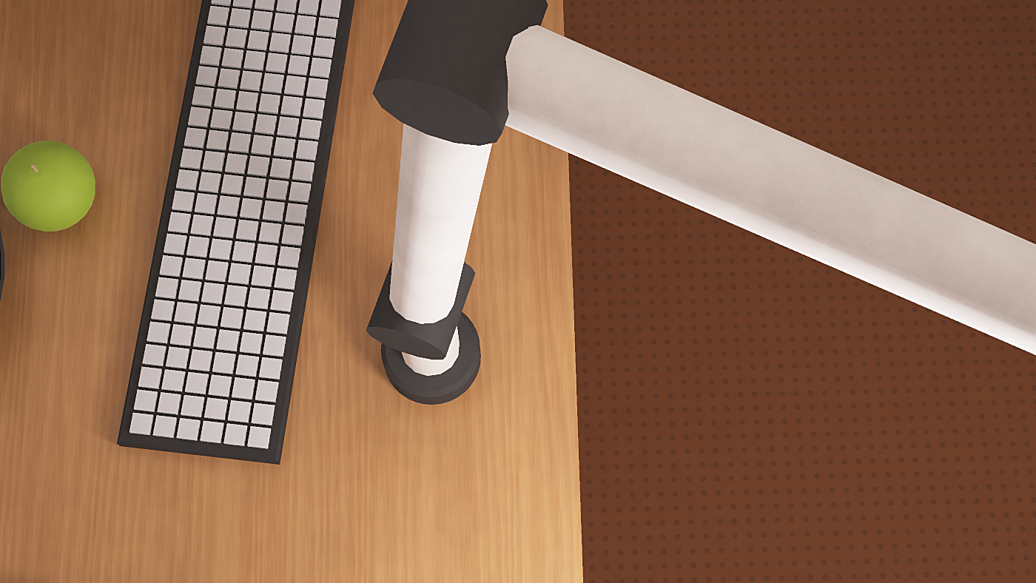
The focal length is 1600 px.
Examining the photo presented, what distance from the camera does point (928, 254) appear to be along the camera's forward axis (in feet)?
2.339

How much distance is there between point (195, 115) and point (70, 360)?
22.9 centimetres

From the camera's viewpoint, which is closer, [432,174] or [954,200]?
[432,174]

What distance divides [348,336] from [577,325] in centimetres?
80.6

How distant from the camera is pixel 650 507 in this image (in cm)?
201.7

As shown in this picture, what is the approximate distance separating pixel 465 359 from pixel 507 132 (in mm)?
214

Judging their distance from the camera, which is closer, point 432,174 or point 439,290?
point 432,174

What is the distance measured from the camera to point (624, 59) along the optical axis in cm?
219.6

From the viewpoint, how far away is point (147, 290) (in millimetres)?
1307

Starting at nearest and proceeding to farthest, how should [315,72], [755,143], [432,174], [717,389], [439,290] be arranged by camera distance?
[755,143], [432,174], [439,290], [315,72], [717,389]

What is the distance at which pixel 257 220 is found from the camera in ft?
4.344

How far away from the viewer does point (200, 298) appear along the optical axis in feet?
4.280

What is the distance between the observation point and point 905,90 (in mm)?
2183

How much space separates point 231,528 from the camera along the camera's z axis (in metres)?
1.264

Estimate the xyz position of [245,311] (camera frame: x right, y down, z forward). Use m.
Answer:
(-0.222, 0.017, 1.301)

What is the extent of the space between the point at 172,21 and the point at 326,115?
0.555 feet

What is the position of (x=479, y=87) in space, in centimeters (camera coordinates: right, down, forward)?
(-1.7, -8.7, 68.2)

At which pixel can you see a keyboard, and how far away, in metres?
(238, 231), 1.318 metres
